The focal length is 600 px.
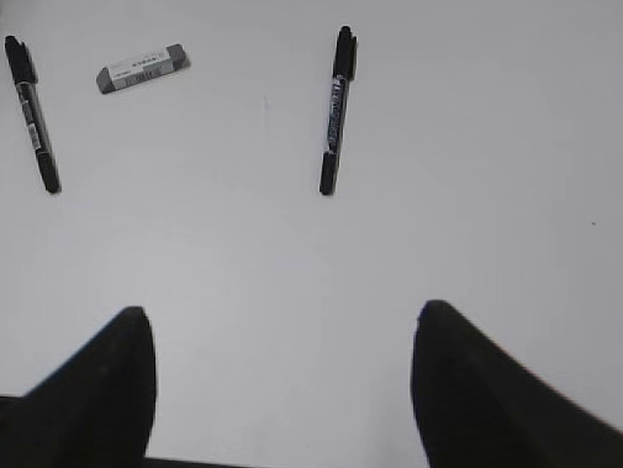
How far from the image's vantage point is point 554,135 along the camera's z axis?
1.345 feet

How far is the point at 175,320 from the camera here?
347 millimetres

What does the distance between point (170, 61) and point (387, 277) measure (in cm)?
21.6

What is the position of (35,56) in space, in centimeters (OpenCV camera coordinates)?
(-20.1, -12.9, 43.6)

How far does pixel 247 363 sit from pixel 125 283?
8.9 centimetres

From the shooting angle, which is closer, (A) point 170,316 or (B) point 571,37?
(A) point 170,316

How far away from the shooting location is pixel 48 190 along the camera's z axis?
0.381m

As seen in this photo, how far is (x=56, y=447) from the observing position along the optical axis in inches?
2.87

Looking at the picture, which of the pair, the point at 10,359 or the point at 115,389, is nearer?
the point at 115,389

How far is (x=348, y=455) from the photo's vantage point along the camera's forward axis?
31.6 centimetres

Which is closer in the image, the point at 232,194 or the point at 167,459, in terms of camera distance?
the point at 167,459

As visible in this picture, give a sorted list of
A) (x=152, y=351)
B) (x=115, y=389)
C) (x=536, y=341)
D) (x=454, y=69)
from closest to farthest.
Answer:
(x=115, y=389)
(x=152, y=351)
(x=536, y=341)
(x=454, y=69)

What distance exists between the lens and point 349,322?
34.8 cm

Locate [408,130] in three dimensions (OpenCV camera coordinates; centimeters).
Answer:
(6.6, -7.0, 41.0)

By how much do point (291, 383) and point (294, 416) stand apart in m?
0.018

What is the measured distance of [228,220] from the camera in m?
0.377

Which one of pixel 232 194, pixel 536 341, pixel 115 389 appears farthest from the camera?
pixel 232 194

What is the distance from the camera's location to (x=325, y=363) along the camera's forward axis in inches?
13.28

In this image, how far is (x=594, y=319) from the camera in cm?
35.2

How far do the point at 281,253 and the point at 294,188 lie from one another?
47 millimetres

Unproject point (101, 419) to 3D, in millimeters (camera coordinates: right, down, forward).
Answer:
(-31, 27, 89)

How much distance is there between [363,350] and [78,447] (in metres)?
0.270

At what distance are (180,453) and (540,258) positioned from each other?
0.767 ft
